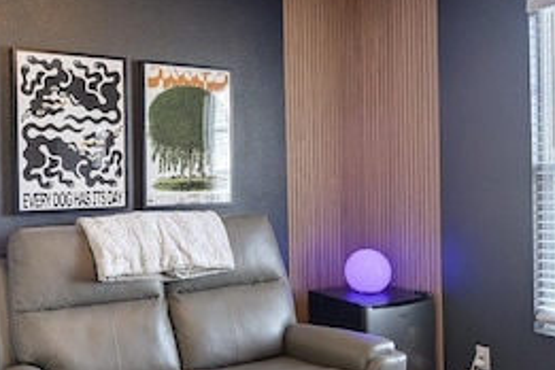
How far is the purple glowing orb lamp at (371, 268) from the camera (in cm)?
344.1
